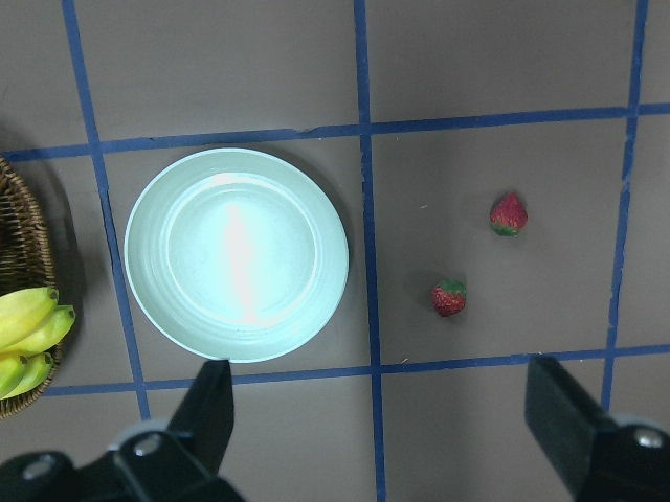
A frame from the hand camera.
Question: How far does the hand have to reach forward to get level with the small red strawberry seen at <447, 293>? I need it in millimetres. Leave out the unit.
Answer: 286

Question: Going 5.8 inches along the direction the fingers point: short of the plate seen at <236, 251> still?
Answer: yes

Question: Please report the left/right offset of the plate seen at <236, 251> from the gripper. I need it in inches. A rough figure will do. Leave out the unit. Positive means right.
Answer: -5

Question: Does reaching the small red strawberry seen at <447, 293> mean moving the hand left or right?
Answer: right

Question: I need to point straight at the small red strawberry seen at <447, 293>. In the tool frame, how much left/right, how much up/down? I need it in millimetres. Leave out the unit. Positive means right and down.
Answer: (78, 61)

